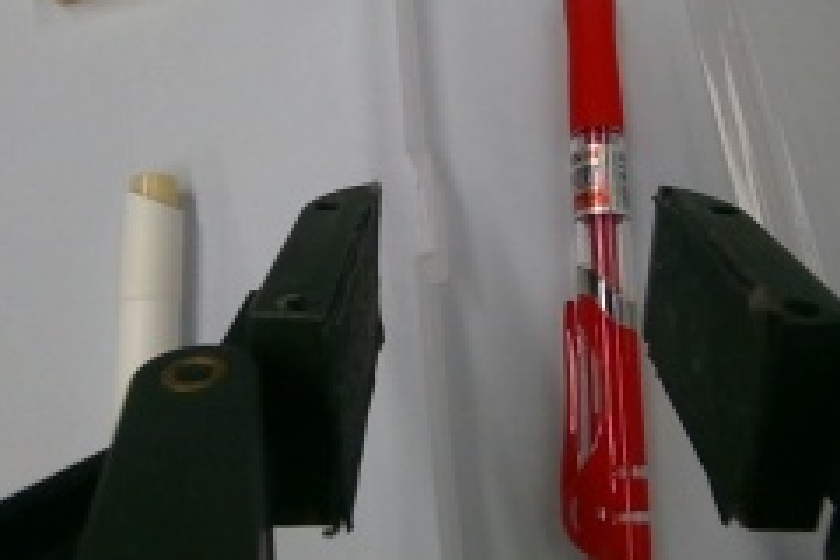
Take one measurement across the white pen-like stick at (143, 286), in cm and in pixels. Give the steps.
Physical size ≈ 1.2 cm
Edge pixels: (120, 286), (179, 288)
Apparent size = √((179 - 120)² + (288 - 286)²) = 59 px
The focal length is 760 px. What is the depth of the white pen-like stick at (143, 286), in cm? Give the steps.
Distance = focal length × physical size / apparent size = 760 × 1.2 / 59 = 15.5 cm
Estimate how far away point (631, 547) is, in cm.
13.9
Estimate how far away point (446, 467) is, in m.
0.153
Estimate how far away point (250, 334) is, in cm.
7.5
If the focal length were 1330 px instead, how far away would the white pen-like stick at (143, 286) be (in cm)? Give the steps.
Distance = focal length × physical size / apparent size = 1330 × 1.2 / 59 = 27.1 cm
